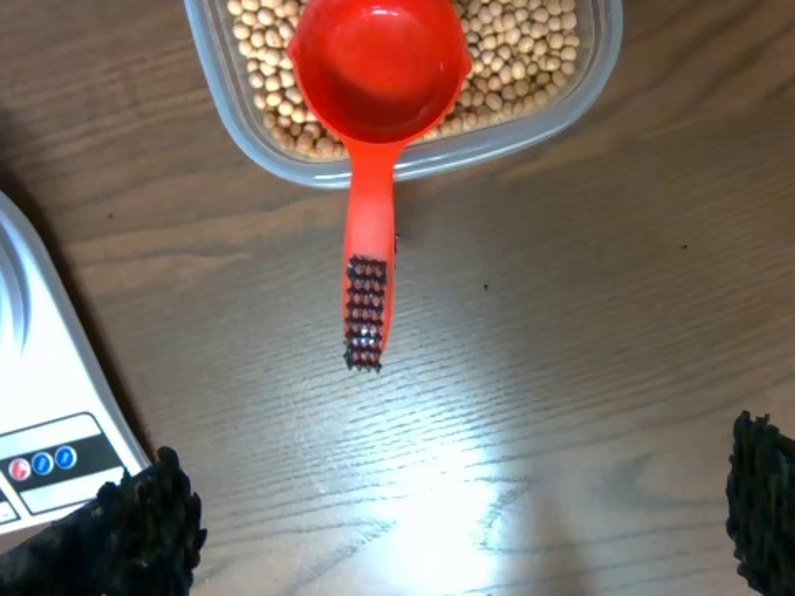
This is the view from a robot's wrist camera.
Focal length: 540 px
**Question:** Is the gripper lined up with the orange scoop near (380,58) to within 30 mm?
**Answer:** no

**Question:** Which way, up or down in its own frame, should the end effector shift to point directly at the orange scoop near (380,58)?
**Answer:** up

